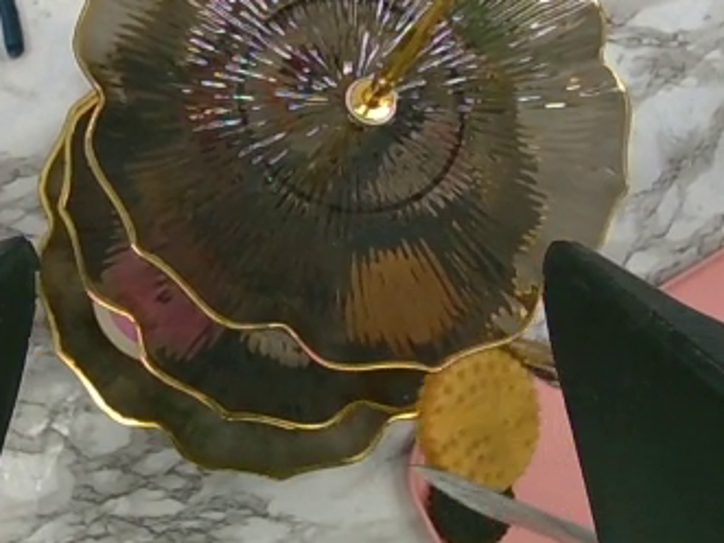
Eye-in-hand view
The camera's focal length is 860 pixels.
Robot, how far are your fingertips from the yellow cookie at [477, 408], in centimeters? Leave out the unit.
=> 15.4
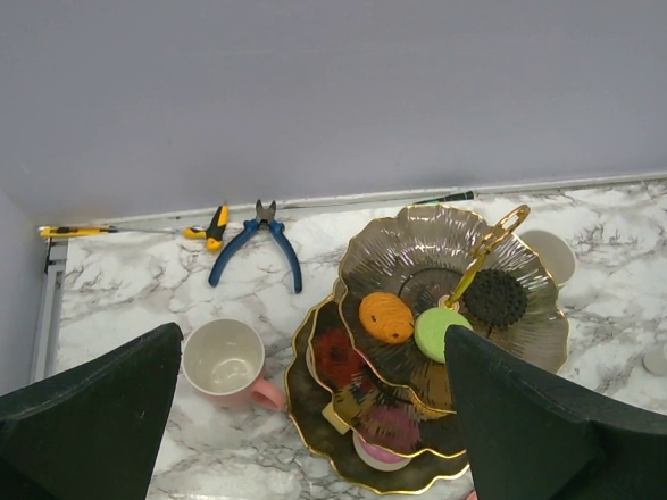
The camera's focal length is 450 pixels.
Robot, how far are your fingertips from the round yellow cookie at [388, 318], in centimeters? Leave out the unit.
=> 17.5
